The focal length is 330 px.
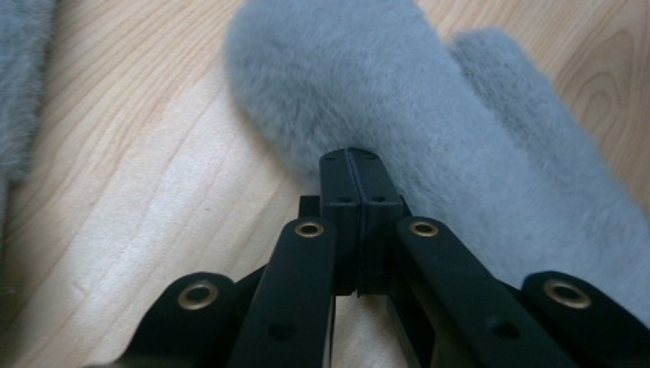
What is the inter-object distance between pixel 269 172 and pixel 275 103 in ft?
0.081

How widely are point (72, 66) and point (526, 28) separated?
0.209 meters

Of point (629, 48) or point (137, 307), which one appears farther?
point (629, 48)

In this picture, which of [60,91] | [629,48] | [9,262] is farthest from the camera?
[629,48]

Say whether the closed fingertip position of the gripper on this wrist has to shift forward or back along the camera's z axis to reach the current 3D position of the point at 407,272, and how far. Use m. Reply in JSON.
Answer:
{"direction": "back", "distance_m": 0.038}

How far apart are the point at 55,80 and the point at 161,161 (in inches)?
2.08

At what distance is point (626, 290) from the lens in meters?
0.104

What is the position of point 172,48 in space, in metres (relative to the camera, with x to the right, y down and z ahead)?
(-0.063, -0.056, 0.136)

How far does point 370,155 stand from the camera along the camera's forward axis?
0.362 ft

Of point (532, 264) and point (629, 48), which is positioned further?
point (629, 48)

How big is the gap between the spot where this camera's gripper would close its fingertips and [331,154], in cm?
0.6

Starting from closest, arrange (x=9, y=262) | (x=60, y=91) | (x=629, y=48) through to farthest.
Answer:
(x=9, y=262)
(x=60, y=91)
(x=629, y=48)

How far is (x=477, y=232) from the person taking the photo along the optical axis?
10.6 cm

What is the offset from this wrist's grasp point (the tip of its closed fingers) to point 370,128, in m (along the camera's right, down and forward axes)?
(0.011, -0.015, 0.008)

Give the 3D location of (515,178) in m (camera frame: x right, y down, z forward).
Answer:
(0.070, -0.002, 0.121)

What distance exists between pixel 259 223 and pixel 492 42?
0.429ft

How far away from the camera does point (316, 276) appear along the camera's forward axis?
0.202 feet

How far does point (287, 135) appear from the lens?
0.112 metres

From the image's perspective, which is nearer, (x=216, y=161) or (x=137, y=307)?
(x=137, y=307)

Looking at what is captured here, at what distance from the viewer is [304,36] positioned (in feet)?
0.405

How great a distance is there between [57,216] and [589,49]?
247 millimetres

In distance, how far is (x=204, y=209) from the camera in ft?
0.373

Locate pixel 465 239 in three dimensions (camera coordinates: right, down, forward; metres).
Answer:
(0.044, 0.018, 0.105)

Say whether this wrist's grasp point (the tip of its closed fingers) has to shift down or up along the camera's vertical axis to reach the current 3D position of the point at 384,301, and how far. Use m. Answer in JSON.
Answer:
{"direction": "down", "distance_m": 0.044}

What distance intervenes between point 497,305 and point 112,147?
4.93 inches

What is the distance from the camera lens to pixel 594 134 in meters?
0.151

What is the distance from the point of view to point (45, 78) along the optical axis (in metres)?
0.123
